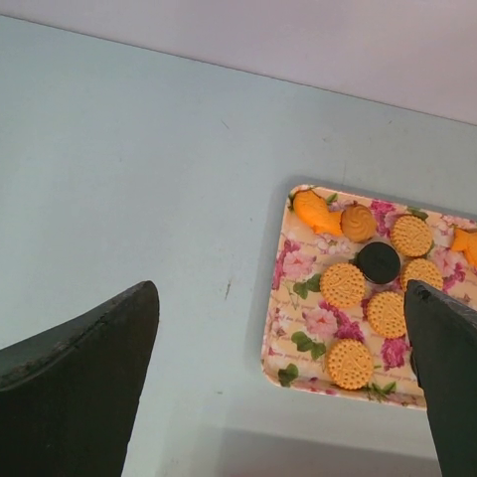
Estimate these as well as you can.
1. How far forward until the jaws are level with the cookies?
~14 cm
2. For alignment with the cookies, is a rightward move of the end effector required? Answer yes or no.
Yes
